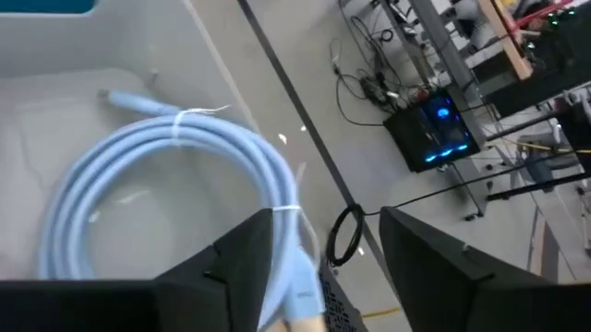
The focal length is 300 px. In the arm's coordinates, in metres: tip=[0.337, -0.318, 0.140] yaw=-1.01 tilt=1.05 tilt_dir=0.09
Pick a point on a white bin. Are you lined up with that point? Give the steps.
White bin: at (134, 47)
Where the gripper would land if it went straight down: (191, 272)
Gap right in the image: about -0.077 m
Gap up in the image: about 0.126 m
Image right, in the arm's axes = (cos(yaw), sin(yaw)) = (cos(-1.01), sin(-1.01)) = (0.532, -0.847)
Image up, in the arm's axes = (-sin(yaw), cos(yaw)) = (0.847, 0.532)
Move = gap right * image right + gap up * image up = -0.077 * (0.532, -0.847) + 0.126 * (0.847, 0.532) = (0.066, 0.132) m
New position = tip + move = (0.337, -0.318) + (0.066, 0.132) = (0.403, -0.186) m
Length of the move = sqrt(0.066^2 + 0.132^2) = 0.148 m
Lined up (within 0.02 m)? 0.148 >= 0.02, so no
